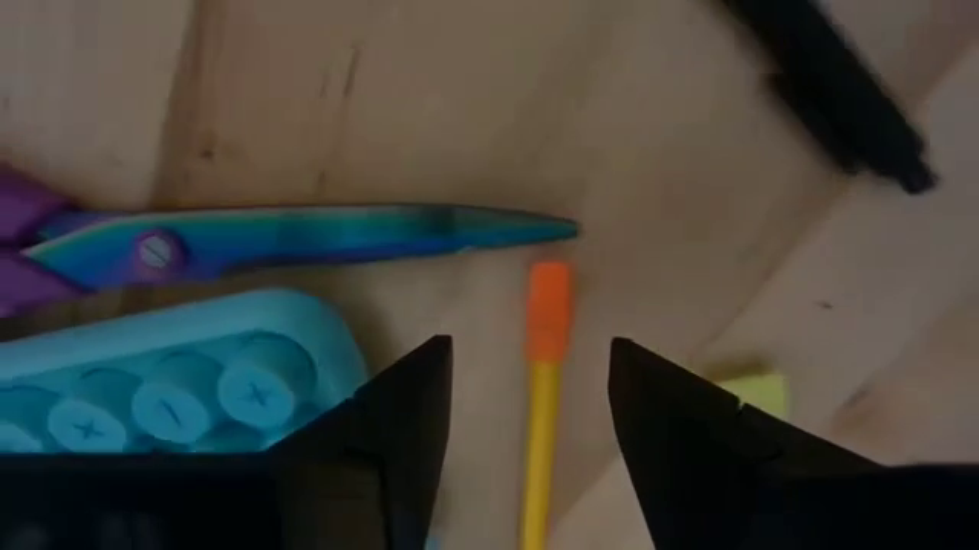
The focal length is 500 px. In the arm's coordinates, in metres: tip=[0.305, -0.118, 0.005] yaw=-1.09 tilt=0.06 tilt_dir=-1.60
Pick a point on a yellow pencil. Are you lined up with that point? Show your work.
Yellow pencil: pixel (540, 401)
Where the gripper would land: (531, 336)
Offset right in the image ≈ 0.003 m
Offset up in the image ≈ -0.021 m
Image right, in the arm's axes = (cos(yaw), sin(yaw)) = (cos(-1.09), sin(-1.09)) = (0.462, -0.887)
Image up, in the arm's axes = (-sin(yaw), cos(yaw)) = (0.887, 0.462)
Move = offset right × image right + offset up × image up = 0.003 × (0.462, -0.887) + (-0.021) × (0.887, 0.462) = (-0.017, -0.012) m
New position = tip + move = (0.305, -0.118) + (-0.017, -0.012) = (0.288, -0.130) m
Distance to move = √((-0.017)² + (-0.012)²) = 0.021 m
Lined up (within 0.02 m)? 0.021 ≥ 0.02, so no
